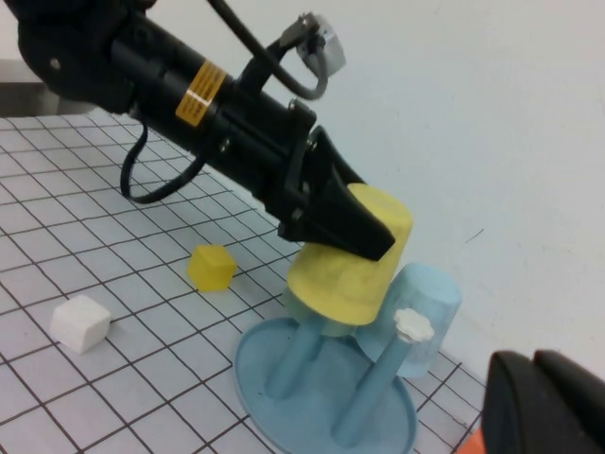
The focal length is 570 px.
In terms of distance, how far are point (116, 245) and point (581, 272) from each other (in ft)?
1.390

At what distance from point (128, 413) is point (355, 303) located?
0.571 ft

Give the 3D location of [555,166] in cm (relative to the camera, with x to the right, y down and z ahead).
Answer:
(22.9, -5.9, 50.7)

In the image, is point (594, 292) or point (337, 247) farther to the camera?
point (594, 292)

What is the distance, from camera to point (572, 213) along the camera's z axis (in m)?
0.509

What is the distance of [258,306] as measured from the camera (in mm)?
539

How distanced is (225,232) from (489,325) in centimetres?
29.1

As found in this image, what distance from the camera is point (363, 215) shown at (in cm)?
32.2

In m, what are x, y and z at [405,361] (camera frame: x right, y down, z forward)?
(0.081, 0.095, 0.422)

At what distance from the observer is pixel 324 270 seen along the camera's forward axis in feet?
1.161

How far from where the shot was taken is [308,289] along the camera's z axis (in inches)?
14.33

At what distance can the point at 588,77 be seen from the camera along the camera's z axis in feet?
1.563

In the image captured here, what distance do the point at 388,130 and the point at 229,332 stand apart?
0.262m

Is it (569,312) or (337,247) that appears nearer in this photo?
(337,247)

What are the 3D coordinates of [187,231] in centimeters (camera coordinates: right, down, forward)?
(-11.2, -0.2, 59.5)

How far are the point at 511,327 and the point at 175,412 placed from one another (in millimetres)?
342

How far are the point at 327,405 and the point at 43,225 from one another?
11.58 inches

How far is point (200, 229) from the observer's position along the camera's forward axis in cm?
60.7

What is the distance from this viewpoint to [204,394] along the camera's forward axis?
0.428 m

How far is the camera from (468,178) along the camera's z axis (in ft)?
1.810

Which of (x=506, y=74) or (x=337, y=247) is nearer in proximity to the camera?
(x=337, y=247)
